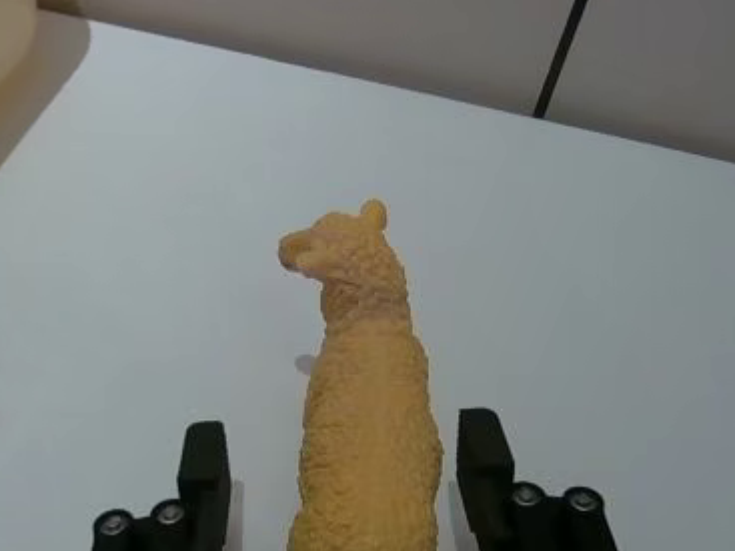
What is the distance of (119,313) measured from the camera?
0.22m

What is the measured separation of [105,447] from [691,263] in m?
0.19

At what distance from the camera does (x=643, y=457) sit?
212 mm

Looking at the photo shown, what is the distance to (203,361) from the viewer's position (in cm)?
21.1

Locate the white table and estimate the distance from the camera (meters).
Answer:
[727,397], 0.230 meters

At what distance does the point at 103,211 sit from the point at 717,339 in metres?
0.19

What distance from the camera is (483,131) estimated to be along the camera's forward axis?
0.30 metres

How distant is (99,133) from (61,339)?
0.09 m

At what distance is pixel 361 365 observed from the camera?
0.529 ft

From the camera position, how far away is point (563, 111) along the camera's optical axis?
312 mm

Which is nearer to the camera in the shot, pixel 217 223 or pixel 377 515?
pixel 377 515

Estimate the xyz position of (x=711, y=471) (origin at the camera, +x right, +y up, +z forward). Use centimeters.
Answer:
(9.1, -5.2, 21.2)

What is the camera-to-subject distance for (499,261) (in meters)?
0.26

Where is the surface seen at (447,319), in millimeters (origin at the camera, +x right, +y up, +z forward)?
(23, -13, 235)

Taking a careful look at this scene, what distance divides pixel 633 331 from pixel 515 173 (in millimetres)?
74

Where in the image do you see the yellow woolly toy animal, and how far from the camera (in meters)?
(359,409), 0.156 meters

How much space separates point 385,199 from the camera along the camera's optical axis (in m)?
0.27

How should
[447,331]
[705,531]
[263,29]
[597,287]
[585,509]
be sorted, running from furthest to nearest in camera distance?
1. [263,29]
2. [597,287]
3. [447,331]
4. [705,531]
5. [585,509]

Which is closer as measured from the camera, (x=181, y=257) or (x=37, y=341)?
(x=37, y=341)
